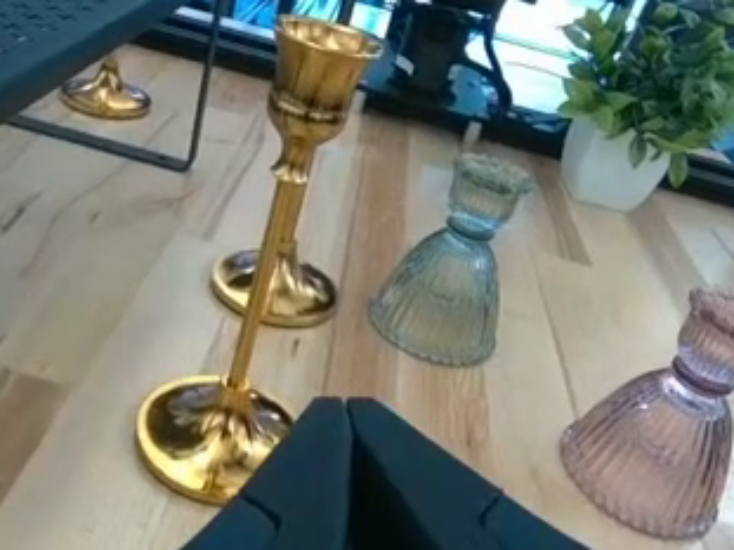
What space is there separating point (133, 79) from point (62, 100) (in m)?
0.092

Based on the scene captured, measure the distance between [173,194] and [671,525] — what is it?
1.075ft

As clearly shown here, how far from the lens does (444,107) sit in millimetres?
722

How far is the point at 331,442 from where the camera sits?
0.089 meters

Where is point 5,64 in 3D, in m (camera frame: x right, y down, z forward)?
(-0.102, -0.059, 0.206)

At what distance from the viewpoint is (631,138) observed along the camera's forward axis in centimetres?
61.0

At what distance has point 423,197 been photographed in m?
0.584

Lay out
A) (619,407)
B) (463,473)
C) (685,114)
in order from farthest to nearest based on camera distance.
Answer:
(685,114), (619,407), (463,473)

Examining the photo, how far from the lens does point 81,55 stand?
246 millimetres

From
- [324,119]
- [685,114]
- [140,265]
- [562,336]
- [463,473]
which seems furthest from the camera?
[685,114]

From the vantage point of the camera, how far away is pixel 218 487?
274 millimetres

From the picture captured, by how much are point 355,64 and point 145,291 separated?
203 mm

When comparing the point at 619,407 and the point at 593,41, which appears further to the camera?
the point at 593,41

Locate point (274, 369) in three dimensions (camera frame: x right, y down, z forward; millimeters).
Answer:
(-44, 44, 354)

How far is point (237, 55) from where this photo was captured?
723 mm

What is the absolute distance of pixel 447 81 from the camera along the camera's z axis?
734 millimetres

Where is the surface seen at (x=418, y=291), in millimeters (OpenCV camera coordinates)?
(26, 9, 401)

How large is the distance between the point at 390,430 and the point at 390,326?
0.312 metres

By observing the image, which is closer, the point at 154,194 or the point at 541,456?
the point at 541,456

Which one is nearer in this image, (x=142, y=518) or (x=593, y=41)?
(x=142, y=518)

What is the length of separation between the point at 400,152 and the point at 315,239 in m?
0.201

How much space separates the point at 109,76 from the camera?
0.564 metres
